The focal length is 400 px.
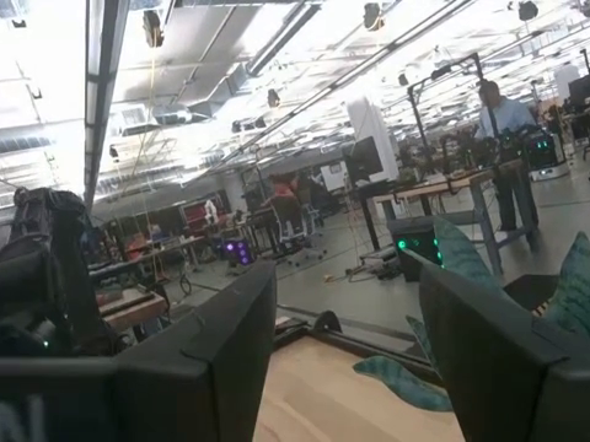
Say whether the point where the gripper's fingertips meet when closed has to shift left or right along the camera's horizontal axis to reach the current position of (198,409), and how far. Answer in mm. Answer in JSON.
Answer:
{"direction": "left", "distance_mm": 29}

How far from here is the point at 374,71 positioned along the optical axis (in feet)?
15.819

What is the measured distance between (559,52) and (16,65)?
531.8 centimetres

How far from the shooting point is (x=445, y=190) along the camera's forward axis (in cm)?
341.6

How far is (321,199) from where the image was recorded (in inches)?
208.66

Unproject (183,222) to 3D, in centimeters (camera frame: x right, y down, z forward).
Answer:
(-146.9, 2.2, 538.5)

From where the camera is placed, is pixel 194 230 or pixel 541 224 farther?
pixel 194 230

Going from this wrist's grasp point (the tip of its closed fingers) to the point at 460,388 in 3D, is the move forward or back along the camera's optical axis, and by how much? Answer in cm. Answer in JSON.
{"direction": "back", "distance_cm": 2.6}

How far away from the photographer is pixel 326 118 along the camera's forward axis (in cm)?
520.1

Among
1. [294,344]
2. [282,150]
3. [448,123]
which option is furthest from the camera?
[282,150]

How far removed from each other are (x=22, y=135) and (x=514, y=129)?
523.5 centimetres

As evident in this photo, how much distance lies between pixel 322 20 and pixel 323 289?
3032 mm

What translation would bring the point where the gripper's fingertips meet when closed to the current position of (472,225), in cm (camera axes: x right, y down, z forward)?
(154.2, 1.9, 332.0)

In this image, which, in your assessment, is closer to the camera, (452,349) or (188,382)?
(188,382)

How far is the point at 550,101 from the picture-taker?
4.082 m

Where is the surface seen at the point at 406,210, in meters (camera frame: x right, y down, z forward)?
(1.069, -0.102, 3.792)

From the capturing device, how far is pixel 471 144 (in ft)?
12.343

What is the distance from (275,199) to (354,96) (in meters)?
1.683

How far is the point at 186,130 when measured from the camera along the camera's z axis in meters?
5.361

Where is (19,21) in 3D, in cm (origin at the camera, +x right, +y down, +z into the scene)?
(-217.9, -158.1, 323.1)

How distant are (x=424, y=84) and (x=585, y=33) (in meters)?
1.624

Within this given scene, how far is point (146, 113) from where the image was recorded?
5.201m

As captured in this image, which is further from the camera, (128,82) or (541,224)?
(128,82)

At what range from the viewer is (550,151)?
4.002 meters

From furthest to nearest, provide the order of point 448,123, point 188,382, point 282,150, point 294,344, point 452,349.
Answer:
point 282,150 → point 448,123 → point 294,344 → point 452,349 → point 188,382

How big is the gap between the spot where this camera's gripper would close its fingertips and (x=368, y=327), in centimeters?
311.2

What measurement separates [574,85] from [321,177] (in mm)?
2969
